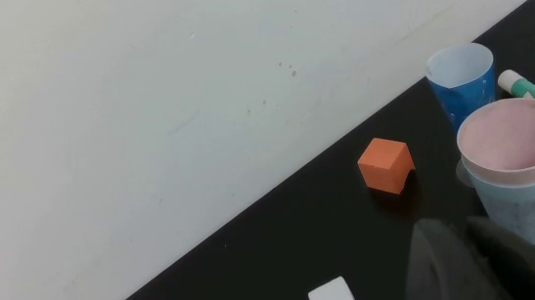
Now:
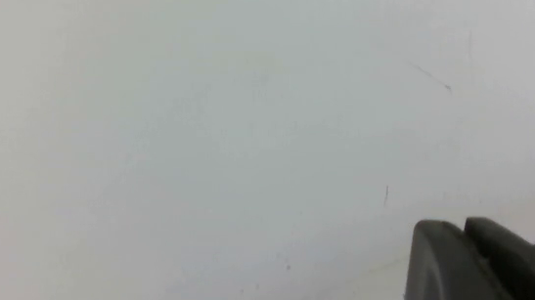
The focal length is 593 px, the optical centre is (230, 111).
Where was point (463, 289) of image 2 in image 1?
on the gripper
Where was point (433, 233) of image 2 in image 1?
on the gripper
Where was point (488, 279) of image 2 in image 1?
on the gripper
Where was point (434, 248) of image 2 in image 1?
on the gripper
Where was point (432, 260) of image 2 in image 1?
on the gripper
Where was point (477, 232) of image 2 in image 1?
on the gripper
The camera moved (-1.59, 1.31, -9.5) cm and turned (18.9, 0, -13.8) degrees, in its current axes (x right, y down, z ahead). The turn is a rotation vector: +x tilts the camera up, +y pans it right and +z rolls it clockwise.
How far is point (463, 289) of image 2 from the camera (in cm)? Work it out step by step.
In image 1: it moves with the camera, so can't triangulate
Depth ~ 8.7 cm
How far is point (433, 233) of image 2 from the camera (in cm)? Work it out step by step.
In image 1: it moves with the camera, so can't triangulate
Depth ~ 10.7 cm
